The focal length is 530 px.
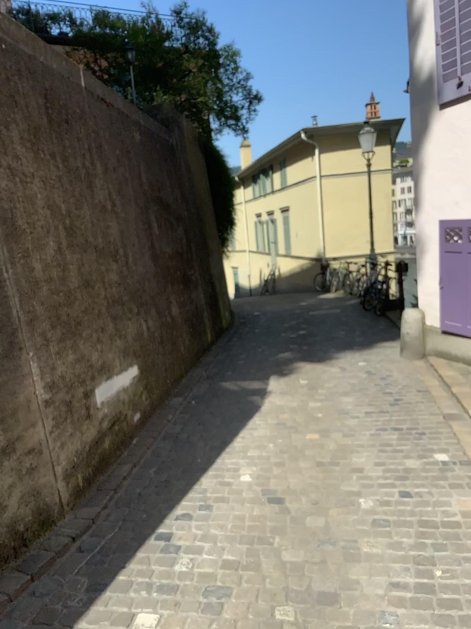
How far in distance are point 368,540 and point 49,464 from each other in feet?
5.37

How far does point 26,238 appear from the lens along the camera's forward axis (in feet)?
9.53

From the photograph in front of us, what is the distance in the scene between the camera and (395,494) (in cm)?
291

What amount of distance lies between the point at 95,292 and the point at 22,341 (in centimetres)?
115

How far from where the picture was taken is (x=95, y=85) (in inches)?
185

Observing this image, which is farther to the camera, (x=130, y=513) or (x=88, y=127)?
(x=88, y=127)

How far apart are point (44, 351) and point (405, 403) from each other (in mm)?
3008

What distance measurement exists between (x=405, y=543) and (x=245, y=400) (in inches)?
102

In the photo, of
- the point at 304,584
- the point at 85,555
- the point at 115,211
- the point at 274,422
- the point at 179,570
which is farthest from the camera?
the point at 115,211

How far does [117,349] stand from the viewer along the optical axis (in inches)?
162

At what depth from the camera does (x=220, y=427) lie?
4246mm

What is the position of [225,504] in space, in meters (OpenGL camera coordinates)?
(-0.06, -1.05, -2.92)

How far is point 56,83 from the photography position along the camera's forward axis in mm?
3750

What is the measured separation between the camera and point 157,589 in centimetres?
222

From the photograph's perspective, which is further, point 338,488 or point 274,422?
point 274,422

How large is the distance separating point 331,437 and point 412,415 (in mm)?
778

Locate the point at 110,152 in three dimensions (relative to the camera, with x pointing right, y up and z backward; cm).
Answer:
(-114, 144, -478)

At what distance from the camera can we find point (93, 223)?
3963 millimetres

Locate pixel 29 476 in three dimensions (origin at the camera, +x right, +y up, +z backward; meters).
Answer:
(-1.02, -0.81, -2.61)

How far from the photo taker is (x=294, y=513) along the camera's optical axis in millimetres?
2766

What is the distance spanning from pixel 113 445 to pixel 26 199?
172 centimetres

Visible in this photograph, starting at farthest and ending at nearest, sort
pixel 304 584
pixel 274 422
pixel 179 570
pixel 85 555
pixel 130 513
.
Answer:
1. pixel 274 422
2. pixel 130 513
3. pixel 85 555
4. pixel 179 570
5. pixel 304 584

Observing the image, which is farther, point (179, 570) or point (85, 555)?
point (85, 555)
